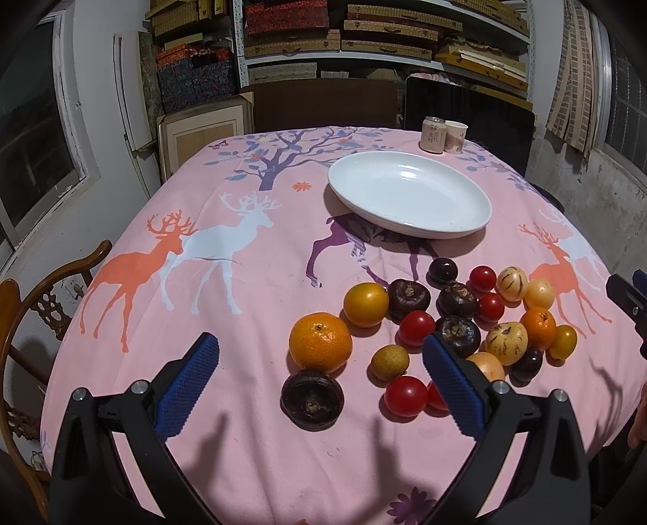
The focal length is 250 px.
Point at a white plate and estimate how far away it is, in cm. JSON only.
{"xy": [407, 194], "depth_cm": 36.8}
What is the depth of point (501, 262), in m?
0.26
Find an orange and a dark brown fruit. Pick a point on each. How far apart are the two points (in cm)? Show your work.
Orange: pixel (320, 343), depth ≈ 16.4 cm
Dark brown fruit: pixel (459, 332), depth ≈ 18.1 cm
Offset across the image ≈ 11.8 cm
Depth offset = 18.1 - 16.4 = 1.7 cm
Distance = sqrt(offset across the image^2 + depth offset^2) = sqrt(11.8^2 + 1.7^2) = 11.9 cm
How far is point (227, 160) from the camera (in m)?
0.52
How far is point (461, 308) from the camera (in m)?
0.20
